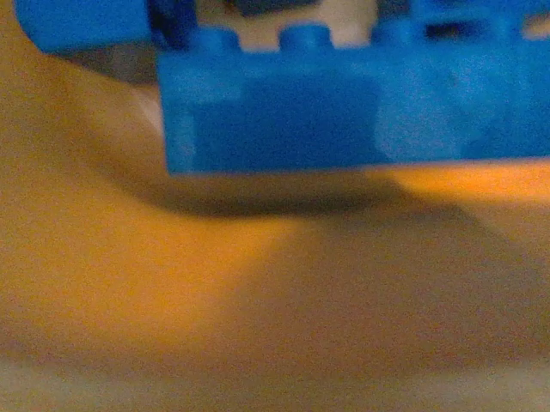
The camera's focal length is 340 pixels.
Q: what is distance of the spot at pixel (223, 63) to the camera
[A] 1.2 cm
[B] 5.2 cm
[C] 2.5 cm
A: B
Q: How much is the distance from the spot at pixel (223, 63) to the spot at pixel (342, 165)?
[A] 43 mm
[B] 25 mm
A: B
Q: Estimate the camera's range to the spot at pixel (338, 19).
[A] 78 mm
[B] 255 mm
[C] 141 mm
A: A
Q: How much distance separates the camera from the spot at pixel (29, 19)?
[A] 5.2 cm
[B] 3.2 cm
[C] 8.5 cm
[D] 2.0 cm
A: A
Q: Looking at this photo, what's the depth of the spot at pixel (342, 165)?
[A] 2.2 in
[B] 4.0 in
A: A
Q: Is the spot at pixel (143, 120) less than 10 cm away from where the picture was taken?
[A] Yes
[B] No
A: A
